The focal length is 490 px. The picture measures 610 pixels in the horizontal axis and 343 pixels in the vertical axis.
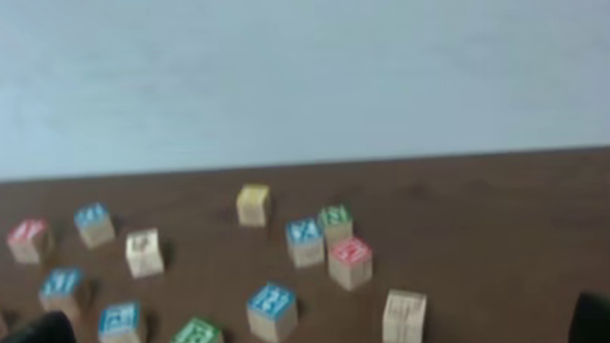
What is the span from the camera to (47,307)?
0.439 meters

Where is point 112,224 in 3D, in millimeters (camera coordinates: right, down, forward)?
(-212, 59, 540)

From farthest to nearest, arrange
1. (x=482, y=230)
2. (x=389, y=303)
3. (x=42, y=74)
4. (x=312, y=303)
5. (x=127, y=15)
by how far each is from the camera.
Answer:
(x=42, y=74), (x=127, y=15), (x=482, y=230), (x=312, y=303), (x=389, y=303)

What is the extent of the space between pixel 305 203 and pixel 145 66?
0.837 feet

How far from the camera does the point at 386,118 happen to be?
24.52 inches

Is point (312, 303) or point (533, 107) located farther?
point (533, 107)

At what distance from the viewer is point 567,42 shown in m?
0.571

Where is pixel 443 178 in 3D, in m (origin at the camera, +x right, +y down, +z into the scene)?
(0.170, 0.008, 0.597)

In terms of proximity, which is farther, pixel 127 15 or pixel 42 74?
pixel 42 74

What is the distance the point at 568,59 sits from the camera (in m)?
0.581

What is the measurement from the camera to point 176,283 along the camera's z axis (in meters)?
0.476

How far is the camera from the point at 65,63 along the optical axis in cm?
59.3

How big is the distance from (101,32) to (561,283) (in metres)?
0.555

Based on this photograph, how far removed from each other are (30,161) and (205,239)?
0.310 meters

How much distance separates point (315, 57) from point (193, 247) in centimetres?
26.1

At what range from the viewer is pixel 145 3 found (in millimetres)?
556

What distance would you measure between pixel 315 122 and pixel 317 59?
83 mm

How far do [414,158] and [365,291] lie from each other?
248mm

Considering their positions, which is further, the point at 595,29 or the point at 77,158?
the point at 77,158

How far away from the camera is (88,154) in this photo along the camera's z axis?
0.657 meters

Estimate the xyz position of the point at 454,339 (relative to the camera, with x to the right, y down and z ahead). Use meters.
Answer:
(0.121, 0.136, 0.394)

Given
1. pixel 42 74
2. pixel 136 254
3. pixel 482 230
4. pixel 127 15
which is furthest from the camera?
pixel 42 74

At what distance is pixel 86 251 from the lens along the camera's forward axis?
0.529 m
